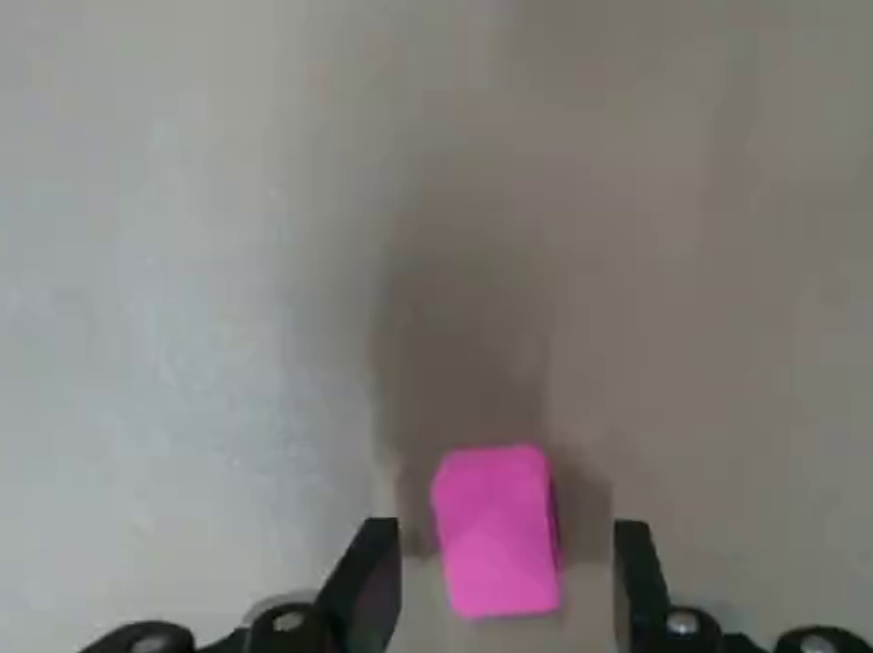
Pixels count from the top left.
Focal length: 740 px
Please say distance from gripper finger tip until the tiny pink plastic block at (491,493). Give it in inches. 0.6 in.
